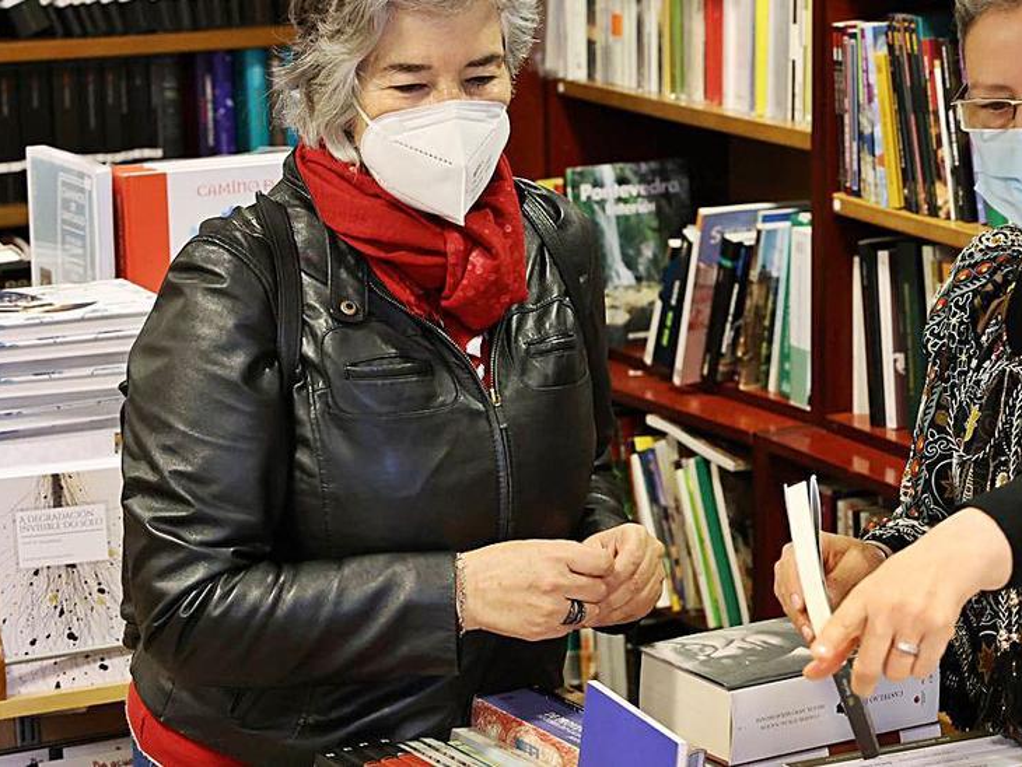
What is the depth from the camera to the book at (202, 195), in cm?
310.7
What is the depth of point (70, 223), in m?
3.145
